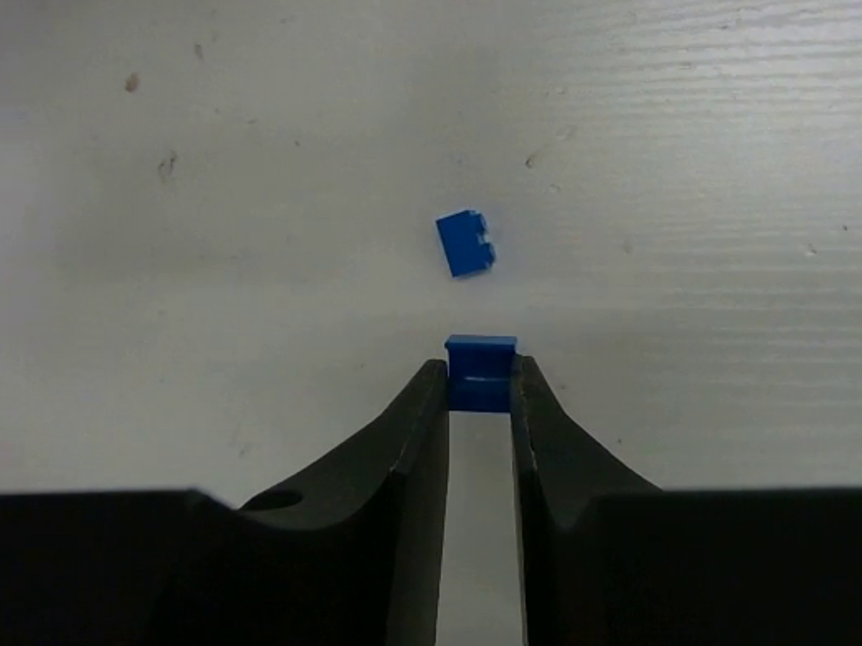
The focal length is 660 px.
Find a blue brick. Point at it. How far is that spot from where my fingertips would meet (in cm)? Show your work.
Where the fingertips would meet: at (482, 372), depth ≈ 14.9 cm
Blue brick: at (478, 358), depth ≈ 14.9 cm
Ahead = object depth - fingertip depth = 14.9 - 14.9 = 0.0 cm
Right of the fingertips ≈ -0.1 cm
Down from the fingertips ≈ -0.3 cm
Straight-line distance = sqrt(ahead^2 + right^2 + down^2) = sqrt(0.0^2 + (-0.1)^2 + (-0.3)^2) = 0.3 cm
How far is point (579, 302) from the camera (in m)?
0.17
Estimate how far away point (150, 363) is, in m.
0.20
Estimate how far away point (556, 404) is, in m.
0.11
